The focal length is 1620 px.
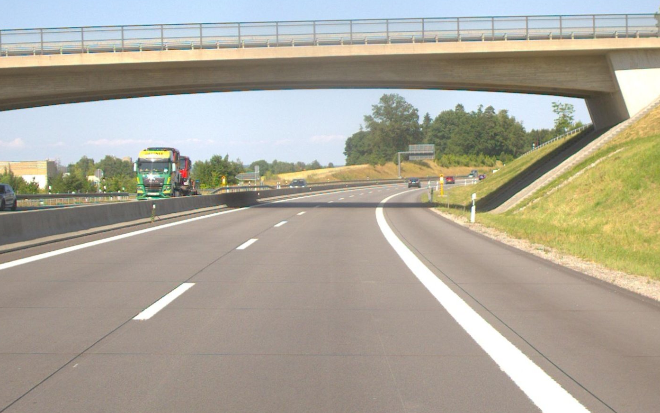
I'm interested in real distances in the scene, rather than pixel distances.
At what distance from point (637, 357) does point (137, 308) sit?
6716mm

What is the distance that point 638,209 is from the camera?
53.1 metres

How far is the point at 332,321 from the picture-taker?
56.6 ft

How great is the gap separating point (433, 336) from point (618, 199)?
4407 centimetres

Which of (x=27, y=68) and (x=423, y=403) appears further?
(x=27, y=68)

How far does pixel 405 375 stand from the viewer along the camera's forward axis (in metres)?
12.6

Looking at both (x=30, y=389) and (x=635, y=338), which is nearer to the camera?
(x=30, y=389)

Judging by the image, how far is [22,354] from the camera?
13.8 m

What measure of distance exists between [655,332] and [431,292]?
5.64 meters

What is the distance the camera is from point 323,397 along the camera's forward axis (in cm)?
1128

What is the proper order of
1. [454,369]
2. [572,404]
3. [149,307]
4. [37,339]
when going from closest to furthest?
[572,404] < [454,369] < [37,339] < [149,307]

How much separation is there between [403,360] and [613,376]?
1867 millimetres

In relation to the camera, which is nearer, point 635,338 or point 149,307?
point 635,338

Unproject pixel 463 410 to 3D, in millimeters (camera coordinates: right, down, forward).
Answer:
(877, 1329, 10632)

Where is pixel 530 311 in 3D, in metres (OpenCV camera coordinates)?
(2.29, 1.19, 18.57)

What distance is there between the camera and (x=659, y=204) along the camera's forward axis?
51.1 meters

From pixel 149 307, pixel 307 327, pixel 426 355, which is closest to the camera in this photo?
pixel 426 355

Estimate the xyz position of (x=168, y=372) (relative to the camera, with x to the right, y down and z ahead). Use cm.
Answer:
(-126, 128, 1262)

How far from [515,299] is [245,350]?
6863 mm

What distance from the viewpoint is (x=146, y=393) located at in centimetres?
1140

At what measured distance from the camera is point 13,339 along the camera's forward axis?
49.4 feet

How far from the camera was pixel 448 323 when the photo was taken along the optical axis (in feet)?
56.6

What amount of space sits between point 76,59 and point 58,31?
5.09 feet
